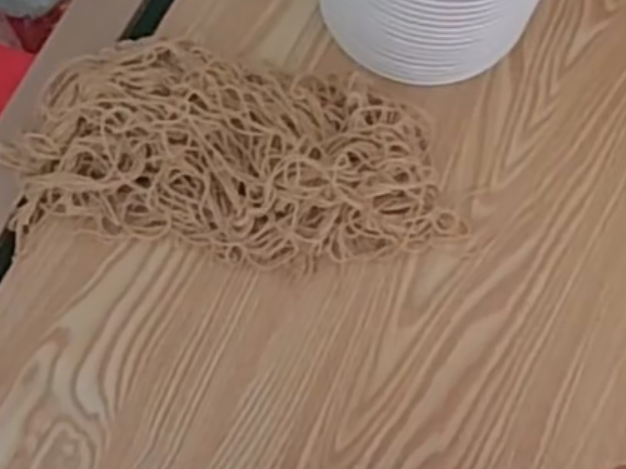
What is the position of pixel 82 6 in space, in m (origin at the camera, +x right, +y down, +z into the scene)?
(-0.184, -0.182, 0.722)

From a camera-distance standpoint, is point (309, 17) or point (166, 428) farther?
point (309, 17)

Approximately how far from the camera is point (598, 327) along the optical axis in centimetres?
65.4

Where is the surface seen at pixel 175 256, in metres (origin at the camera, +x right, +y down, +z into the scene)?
(-0.099, 0.015, 0.650)

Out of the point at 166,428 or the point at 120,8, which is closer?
the point at 166,428

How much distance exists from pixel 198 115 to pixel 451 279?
0.703 ft

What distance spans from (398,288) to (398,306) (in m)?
0.013

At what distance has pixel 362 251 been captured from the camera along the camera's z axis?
0.660 meters

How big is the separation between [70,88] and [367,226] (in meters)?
0.232

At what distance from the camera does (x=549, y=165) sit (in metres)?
0.692

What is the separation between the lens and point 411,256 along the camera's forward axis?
2.171 ft

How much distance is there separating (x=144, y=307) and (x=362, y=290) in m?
0.156

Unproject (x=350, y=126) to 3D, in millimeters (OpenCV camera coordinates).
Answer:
(26, -76, 651)

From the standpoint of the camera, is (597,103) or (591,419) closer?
(591,419)

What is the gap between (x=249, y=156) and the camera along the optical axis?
0.646 metres

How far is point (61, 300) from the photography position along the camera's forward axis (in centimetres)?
64.2

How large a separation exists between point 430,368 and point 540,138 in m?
0.197

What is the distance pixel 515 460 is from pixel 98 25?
0.452m

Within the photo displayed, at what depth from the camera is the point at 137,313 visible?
25.23 inches

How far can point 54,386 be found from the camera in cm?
62.1

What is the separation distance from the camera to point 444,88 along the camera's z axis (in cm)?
71.0
